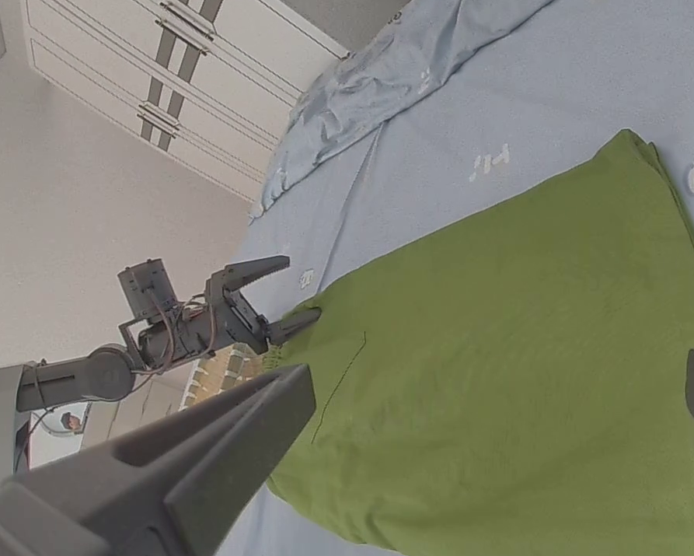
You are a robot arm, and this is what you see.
How far is point [643, 16] from me, looking through this camera?
(A) 39.9 cm
(B) 22.7 cm
(B) 22.7 cm

How far is point [680, 245] from me, looking through this camera?
(A) 16.4 cm
(B) 8.6 cm
(C) 4.6 cm
(A) 16.4 cm

How far is point [402, 111] from me, looking through this camera?
(A) 62.6 cm
(B) 38.2 cm
(C) 102.8 cm
(D) 23.3 cm
(A) 62.6 cm

How far is point [306, 447] from me, looking through this camera?
(A) 56.2 cm
(B) 38.1 cm
(C) 25.8 cm
(B) 38.1 cm

How far is point [243, 141] from me, looking through this camera?
(A) 351.5 cm
(B) 202.1 cm
(B) 202.1 cm

How far is point [251, 28] from me, looking through this camera?
(A) 373.9 cm
(B) 75.8 cm
(C) 129.0 cm
(D) 219.6 cm
(C) 129.0 cm

Would you say point [446, 28] sits under 110 cm away from the camera?
(A) Yes
(B) No
(A) Yes

